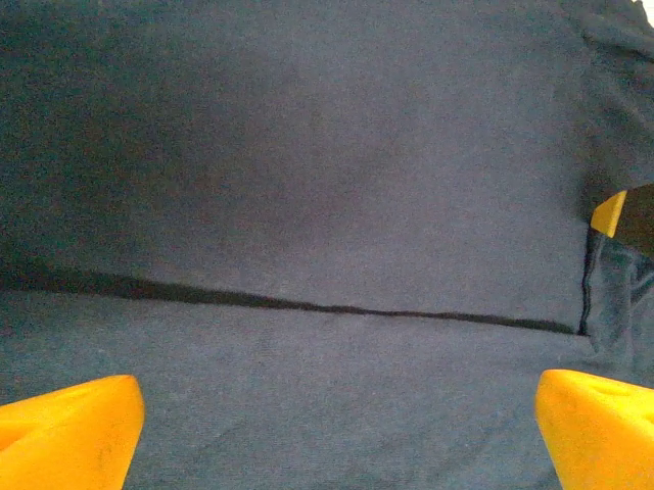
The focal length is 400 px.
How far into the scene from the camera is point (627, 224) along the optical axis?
0.27 meters

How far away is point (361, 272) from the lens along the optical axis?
0.695 ft

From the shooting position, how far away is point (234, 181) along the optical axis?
186mm

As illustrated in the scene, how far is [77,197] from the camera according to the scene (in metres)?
0.15

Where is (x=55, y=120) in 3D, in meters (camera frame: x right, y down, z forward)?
(-0.107, -0.049, 0.154)

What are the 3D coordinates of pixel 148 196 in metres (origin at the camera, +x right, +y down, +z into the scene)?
(-0.077, -0.021, 0.167)

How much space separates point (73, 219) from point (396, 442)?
0.18 meters

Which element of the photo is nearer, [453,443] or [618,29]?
[453,443]

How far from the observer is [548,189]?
302 mm

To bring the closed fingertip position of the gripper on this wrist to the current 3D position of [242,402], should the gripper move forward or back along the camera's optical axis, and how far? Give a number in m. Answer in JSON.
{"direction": "forward", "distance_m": 0.080}

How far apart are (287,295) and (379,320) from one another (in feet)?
0.17

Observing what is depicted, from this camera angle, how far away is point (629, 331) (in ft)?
1.08

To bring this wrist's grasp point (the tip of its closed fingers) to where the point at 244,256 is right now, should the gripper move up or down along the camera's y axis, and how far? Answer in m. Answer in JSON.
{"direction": "up", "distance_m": 0.029}

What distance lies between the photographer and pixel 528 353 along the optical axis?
10.39 inches

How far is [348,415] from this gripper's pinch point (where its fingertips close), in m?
0.11

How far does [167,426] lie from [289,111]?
0.15 m

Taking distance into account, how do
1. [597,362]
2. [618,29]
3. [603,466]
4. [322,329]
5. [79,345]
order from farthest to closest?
[618,29] → [597,362] → [322,329] → [79,345] → [603,466]

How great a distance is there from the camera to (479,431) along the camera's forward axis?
23.4 cm

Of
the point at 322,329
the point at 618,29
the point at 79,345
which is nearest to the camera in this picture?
the point at 79,345

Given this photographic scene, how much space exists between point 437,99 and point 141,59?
0.572 ft

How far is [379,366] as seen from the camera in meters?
0.21

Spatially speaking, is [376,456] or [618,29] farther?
[618,29]

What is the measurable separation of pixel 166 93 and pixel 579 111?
1.088 feet

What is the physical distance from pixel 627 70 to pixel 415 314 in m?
0.36

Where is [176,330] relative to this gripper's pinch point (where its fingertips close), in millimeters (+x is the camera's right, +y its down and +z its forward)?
(-66, 1, 71)

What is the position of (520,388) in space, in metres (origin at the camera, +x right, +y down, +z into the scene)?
(0.123, 0.093, 0.256)
